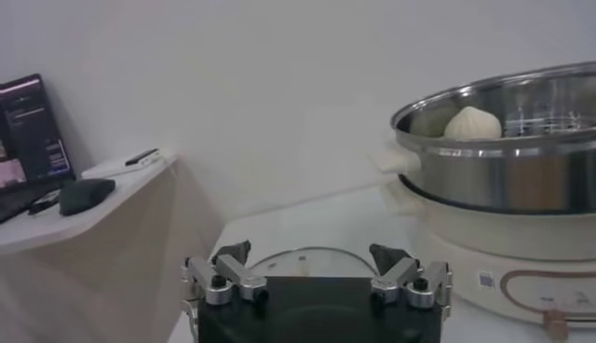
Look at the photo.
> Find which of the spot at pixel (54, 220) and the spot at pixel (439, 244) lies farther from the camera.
spot at pixel (54, 220)
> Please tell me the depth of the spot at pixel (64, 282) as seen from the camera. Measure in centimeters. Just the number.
89.4
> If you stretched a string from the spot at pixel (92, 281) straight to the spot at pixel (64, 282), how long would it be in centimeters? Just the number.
8.8
